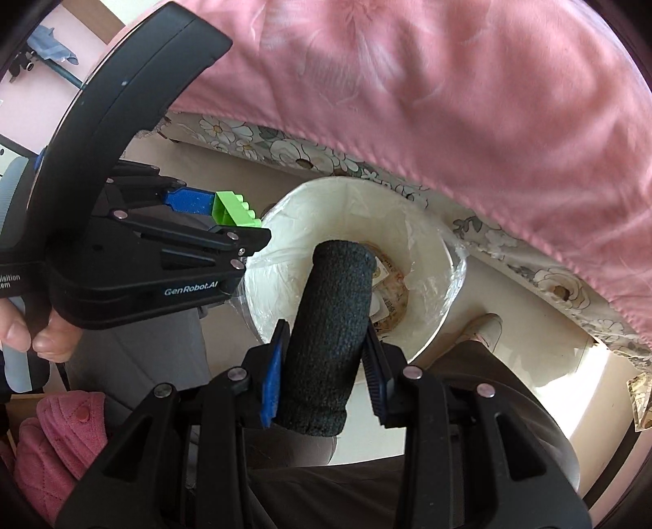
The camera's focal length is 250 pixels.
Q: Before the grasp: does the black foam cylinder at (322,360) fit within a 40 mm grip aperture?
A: Yes.
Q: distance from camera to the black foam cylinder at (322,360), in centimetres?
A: 9.2 cm.
